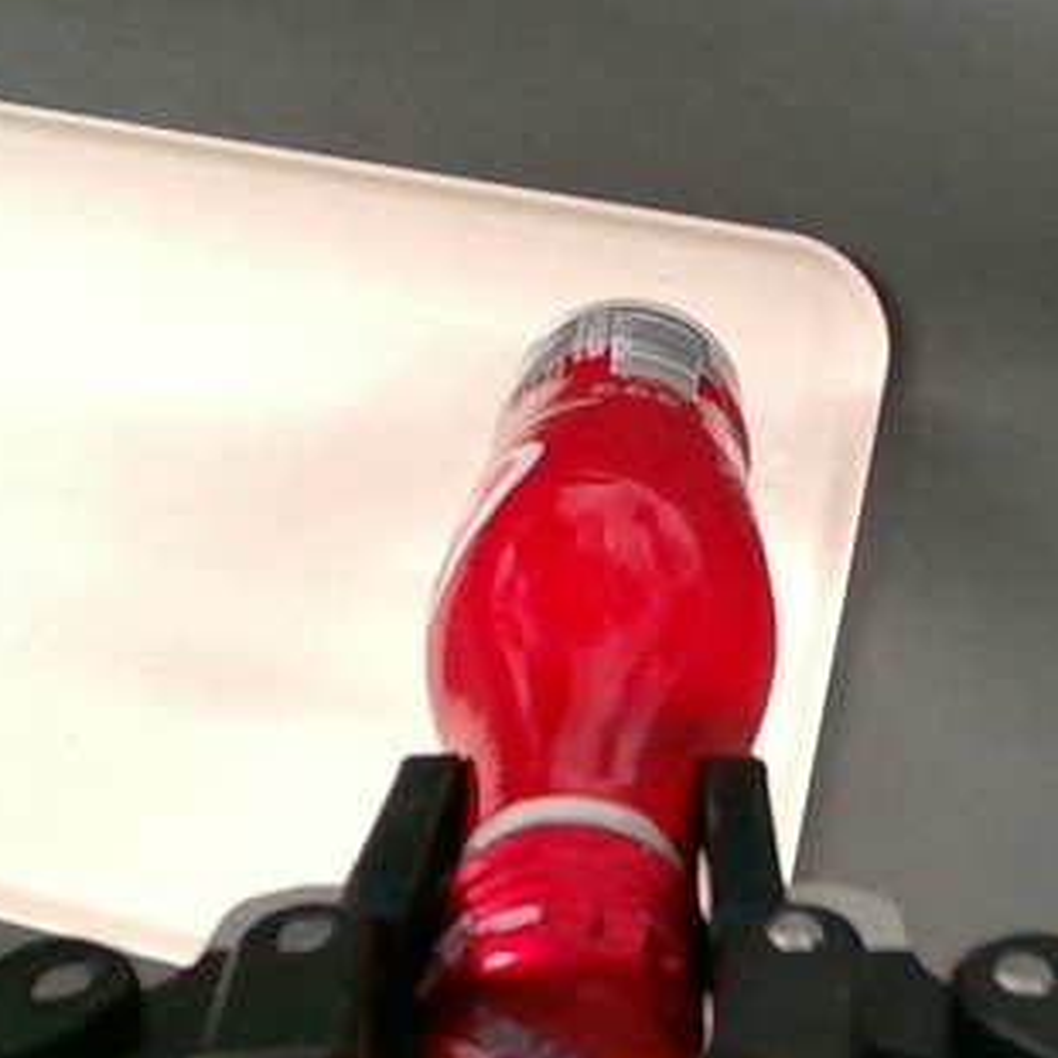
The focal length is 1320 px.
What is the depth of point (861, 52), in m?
0.406
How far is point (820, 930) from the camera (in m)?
0.108
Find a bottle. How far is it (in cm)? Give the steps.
Location: (605, 602)
Edges: (443, 732), (754, 738)
Size in pixels = sqrt((754 - 443)^2 + (738 - 732)^2) = 311 px
True size: about 3.9 cm
Distance = focal length * true size / size in pixels = 1320 * 3.9 / 311 = 16.6 cm
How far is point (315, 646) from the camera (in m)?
0.431
